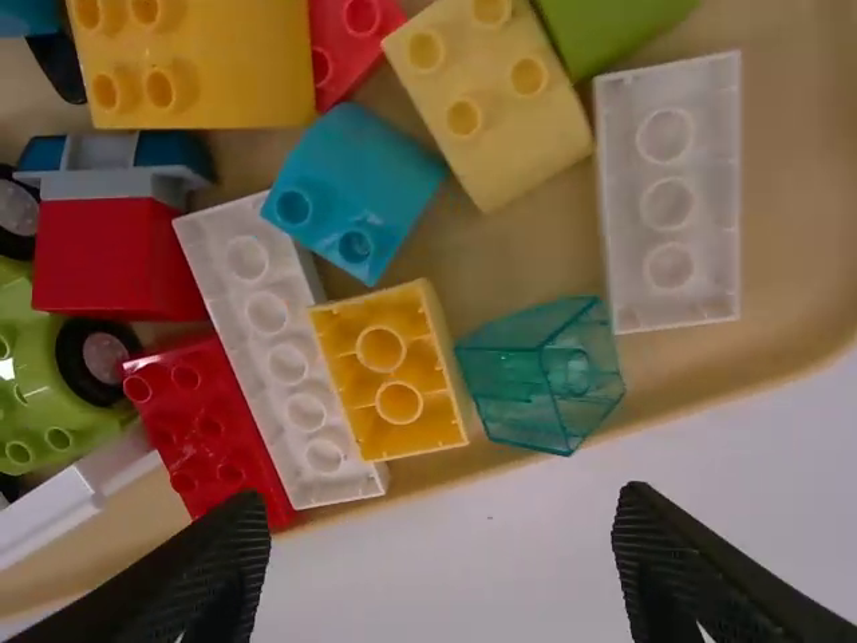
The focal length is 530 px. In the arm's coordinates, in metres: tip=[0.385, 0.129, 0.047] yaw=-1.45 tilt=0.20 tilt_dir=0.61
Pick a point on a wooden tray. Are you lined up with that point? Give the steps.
Wooden tray: at (530, 253)
Spot straight below the gripper: (458, 402)
Offset right in the image ≈ 0.019 m
Offset up in the image ≈ 0.038 m
Image right, in the arm's axes = (cos(yaw), sin(yaw)) = (cos(-1.45), sin(-1.45)) = (0.121, -0.993)
Image up, in the arm's axes = (-sin(yaw), cos(yaw)) = (0.993, 0.121)
Move = offset right × image right + offset up × image up = 0.019 × (0.121, -0.993) + 0.038 × (0.993, 0.121) = (0.040, -0.014) m
New position = tip + move = (0.385, 0.129) + (0.040, -0.014) = (0.425, 0.115) m
Distance to move = √(0.040² + (-0.014)²) = 0.042 m
Lined up (within 0.02 m)? 0.042 ≥ 0.02, so no
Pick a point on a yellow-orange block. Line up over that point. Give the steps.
Yellow-orange block: at (384, 342)
Spot straight below the gripper: (458, 402)
Offset right in the image ≈ -0.020 m
Offset up in the image ≈ 0.017 m
Image right, in the arm's axes = (cos(yaw), sin(yaw)) = (cos(-1.45), sin(-1.45)) = (0.121, -0.993)
Image up, in the arm's axes = (-sin(yaw), cos(yaw)) = (0.993, 0.121)
Move = offset right × image right + offset up × image up = -0.020 × (0.121, -0.993) + 0.017 × (0.993, 0.121) = (0.014, 0.022) m
New position = tip + move = (0.385, 0.129) + (0.014, 0.022) = (0.399, 0.151) m
Distance to move = √(0.014² + 0.022²) = 0.026 m
Already lined up (within 0.02 m)? 0.026 ≥ 0.02, so no
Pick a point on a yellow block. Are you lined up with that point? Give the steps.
Yellow block: at (168, 63)
Spot straight below the gripper: (458, 402)
Offset right in the image ≈ -0.064 m
Offset up in the image ≈ 0.083 m
Image right, in the arm's axes = (cos(yaw), sin(yaw)) = (cos(-1.45), sin(-1.45)) = (0.121, -0.993)
Image up, in the arm's axes = (-sin(yaw), cos(yaw)) = (0.993, 0.121)
Move = offset right × image right + offset up × image up = -0.064 × (0.121, -0.993) + 0.083 × (0.993, 0.121) = (0.075, 0.074) m
New position = tip + move = (0.385, 0.129) + (0.075, 0.074) = (0.460, 0.203) m
Distance to move = √(0.075² + 0.074²) = 0.105 m
Lined up (within 0.02 m)? 0.105 ≥ 0.02, so no
